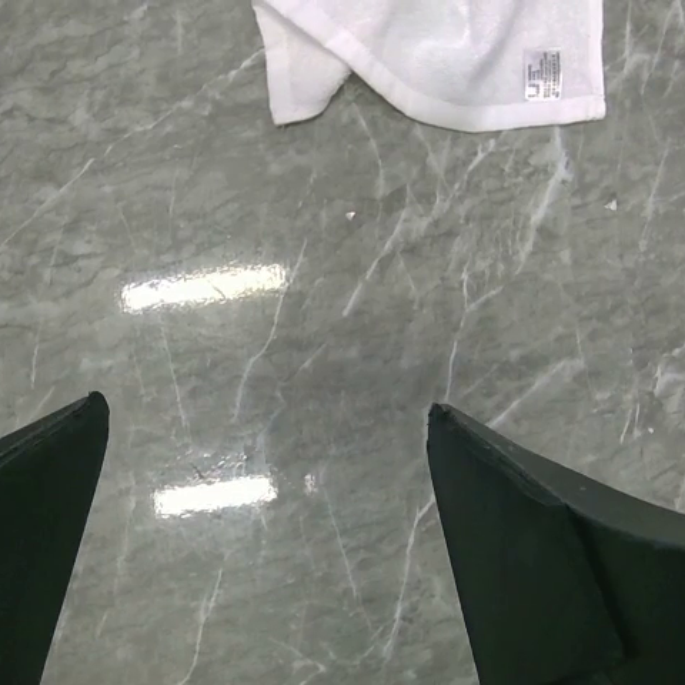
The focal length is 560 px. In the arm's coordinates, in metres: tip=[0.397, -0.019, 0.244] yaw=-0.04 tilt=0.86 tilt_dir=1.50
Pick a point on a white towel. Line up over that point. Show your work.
White towel: at (465, 64)
Going straight down, the gripper lands at: (272, 364)
Gap right in the image ~ 0.126 m
Gap up in the image ~ 0.198 m
Image right, in the arm's axes = (cos(yaw), sin(yaw)) = (cos(-0.04), sin(-0.04)) = (0.999, -0.040)
Image up, in the arm's axes = (-sin(yaw), cos(yaw)) = (0.040, 0.999)
Move = gap right * image right + gap up * image up = 0.126 * (0.999, -0.040) + 0.198 * (0.040, 0.999) = (0.134, 0.193) m
Goal = tip + move = (0.397, -0.019) + (0.134, 0.193) = (0.531, 0.174) m
Length of the move = sqrt(0.134**2 + 0.193**2) = 0.235 m
Lined up to begin with (within 0.02 m)? 0.235 >= 0.02, so no
